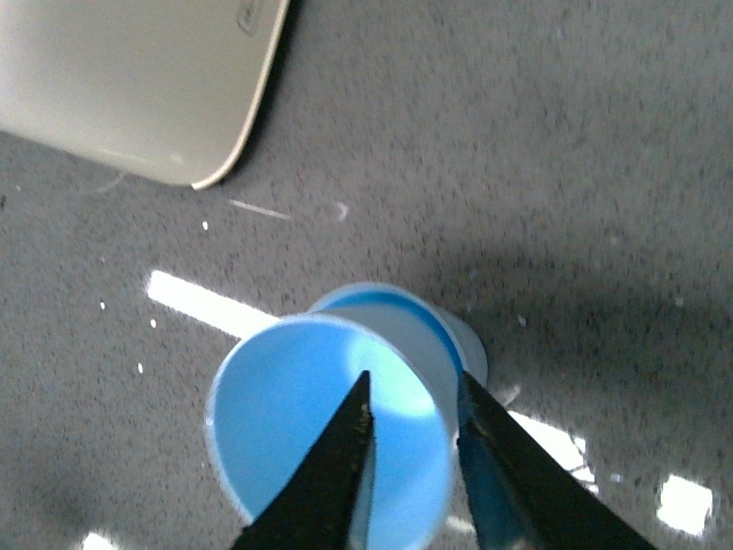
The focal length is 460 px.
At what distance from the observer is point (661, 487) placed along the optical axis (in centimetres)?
19.5

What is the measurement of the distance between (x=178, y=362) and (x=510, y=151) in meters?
0.264

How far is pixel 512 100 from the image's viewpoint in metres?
0.239

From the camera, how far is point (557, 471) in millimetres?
69

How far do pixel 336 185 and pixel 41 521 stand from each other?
0.391 m

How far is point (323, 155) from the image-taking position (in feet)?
0.955

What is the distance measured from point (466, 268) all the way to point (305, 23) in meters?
0.204

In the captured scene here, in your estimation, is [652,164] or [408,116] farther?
[408,116]

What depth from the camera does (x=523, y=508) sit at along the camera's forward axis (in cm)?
6.5

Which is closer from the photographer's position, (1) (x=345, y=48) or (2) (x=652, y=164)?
(2) (x=652, y=164)

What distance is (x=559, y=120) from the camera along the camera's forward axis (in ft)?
0.744

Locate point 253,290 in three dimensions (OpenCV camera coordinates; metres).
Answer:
(-0.076, 0.007, 0.306)

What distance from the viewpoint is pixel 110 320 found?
1.215 ft

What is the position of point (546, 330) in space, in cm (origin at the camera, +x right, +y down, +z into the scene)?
(8.7, 2.4, 22.1)

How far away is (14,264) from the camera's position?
445 mm

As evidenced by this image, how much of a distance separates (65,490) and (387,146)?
1.267ft

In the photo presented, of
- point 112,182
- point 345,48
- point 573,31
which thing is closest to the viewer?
point 573,31
